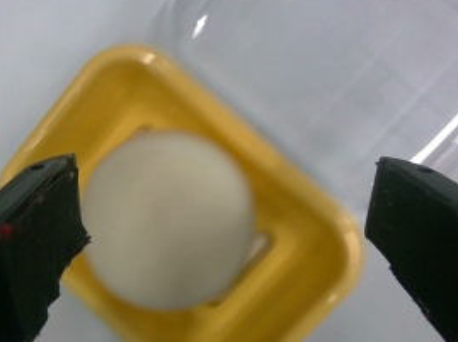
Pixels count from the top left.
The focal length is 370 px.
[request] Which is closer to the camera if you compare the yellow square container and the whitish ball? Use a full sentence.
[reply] The yellow square container and the whitish ball differ in depth, and the closer of them is the whitish ball.
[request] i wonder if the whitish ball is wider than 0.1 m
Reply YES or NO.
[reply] NO
